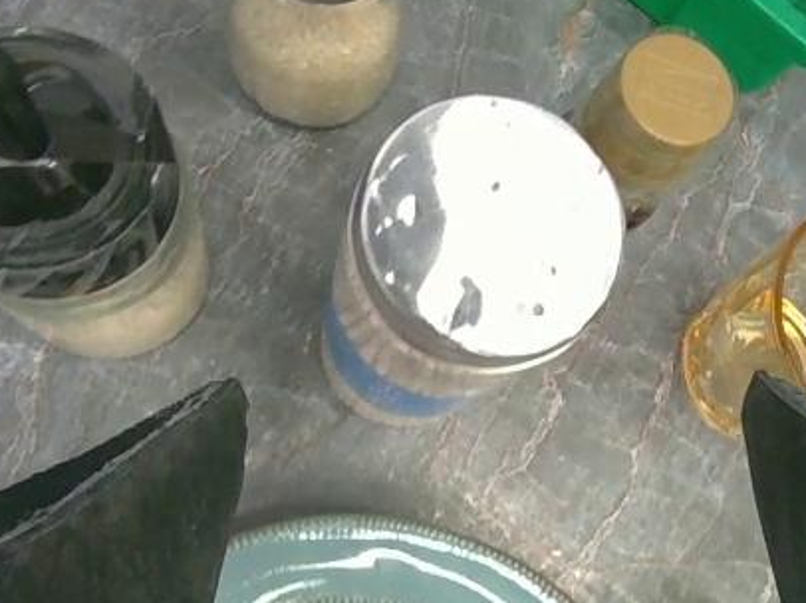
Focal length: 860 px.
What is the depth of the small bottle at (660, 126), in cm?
20.7
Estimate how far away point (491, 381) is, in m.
0.20
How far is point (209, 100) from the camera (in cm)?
32.0
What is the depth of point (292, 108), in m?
0.31
